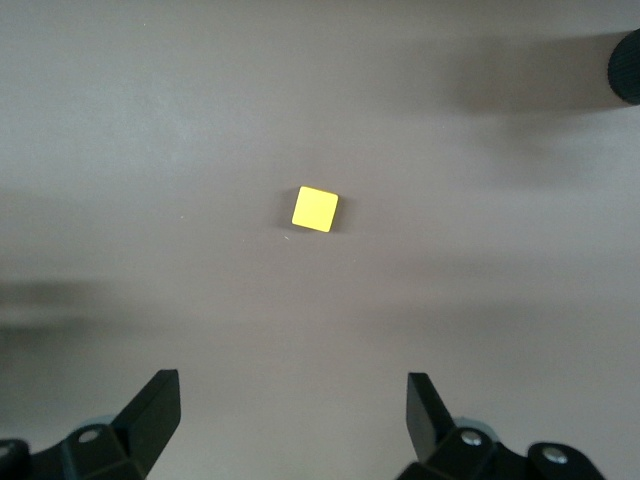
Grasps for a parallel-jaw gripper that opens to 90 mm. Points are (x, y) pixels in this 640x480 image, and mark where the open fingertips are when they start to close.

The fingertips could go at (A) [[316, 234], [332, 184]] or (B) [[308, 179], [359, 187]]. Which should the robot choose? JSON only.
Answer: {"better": "A", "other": "slips"}

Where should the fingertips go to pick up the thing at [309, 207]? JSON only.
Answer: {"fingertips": [[290, 201], [340, 214]]}

